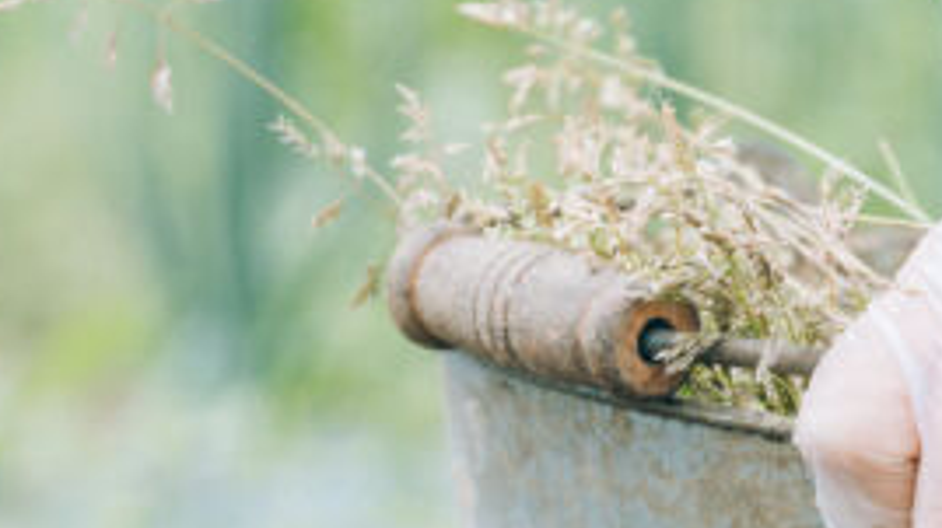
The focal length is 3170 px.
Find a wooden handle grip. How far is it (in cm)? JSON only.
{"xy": [530, 309], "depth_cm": 57.1}
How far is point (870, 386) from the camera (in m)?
0.537
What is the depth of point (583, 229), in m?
0.615
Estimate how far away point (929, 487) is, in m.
0.535
